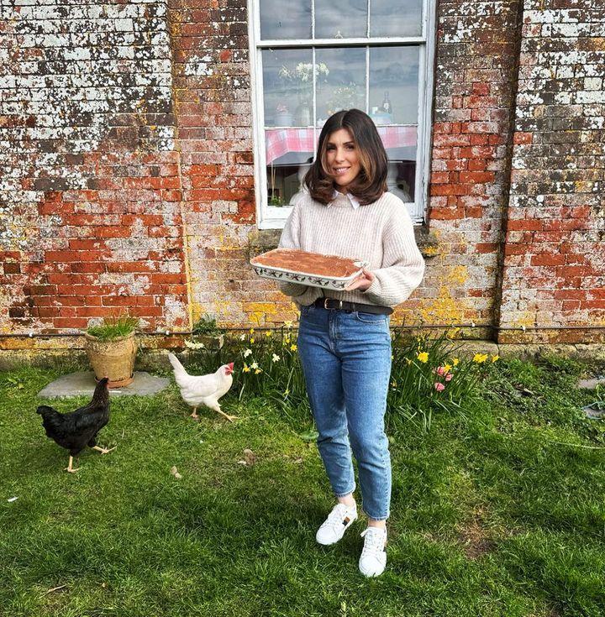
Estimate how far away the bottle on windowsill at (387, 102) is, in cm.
479.3
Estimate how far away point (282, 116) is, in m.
4.84
